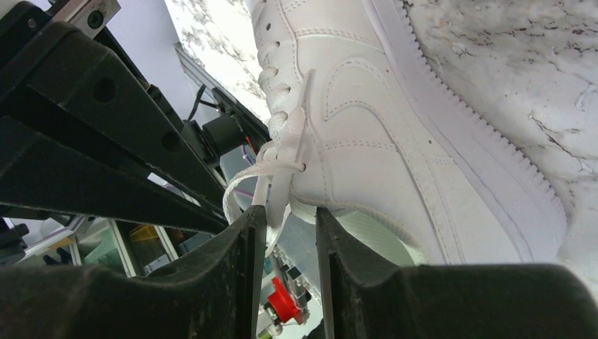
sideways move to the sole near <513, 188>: right 11 cm
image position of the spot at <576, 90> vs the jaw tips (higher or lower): higher
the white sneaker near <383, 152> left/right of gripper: right
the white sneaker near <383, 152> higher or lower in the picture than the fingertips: higher
